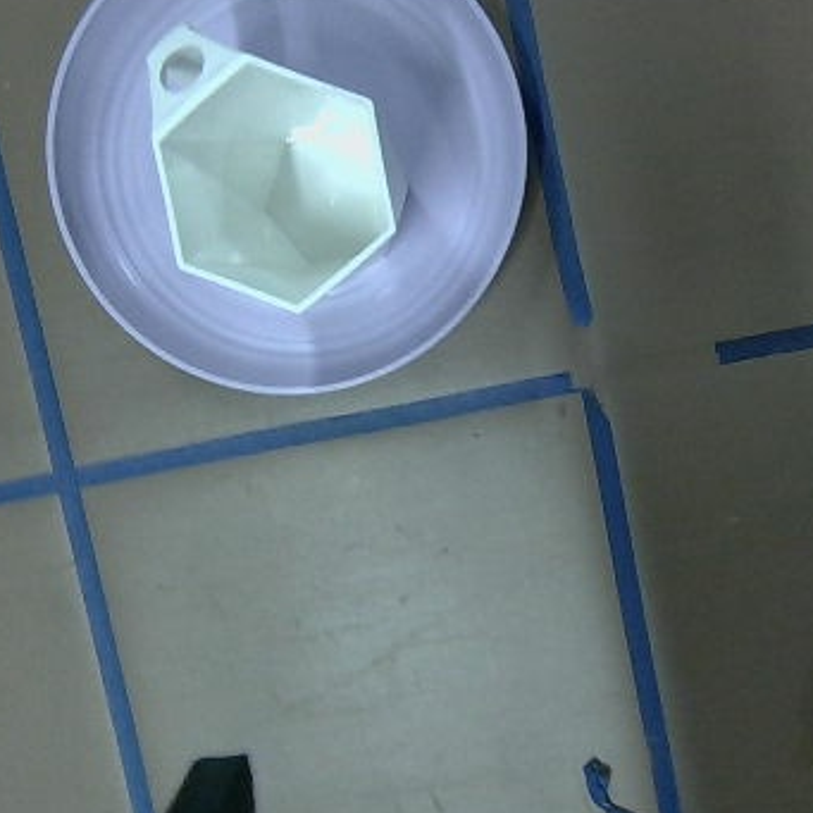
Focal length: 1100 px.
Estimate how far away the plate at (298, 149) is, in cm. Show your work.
Actual span ~ 19.8 cm
Edges: (48, 149), (525, 149)
Span in pixels = 525 - 48 = 477 px
Depth = focal length * actual span / span in pixels = 1100 * 19.8 / 477 = 45.7 cm
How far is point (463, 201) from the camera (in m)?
0.468
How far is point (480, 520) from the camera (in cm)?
49.1
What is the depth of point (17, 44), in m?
0.475
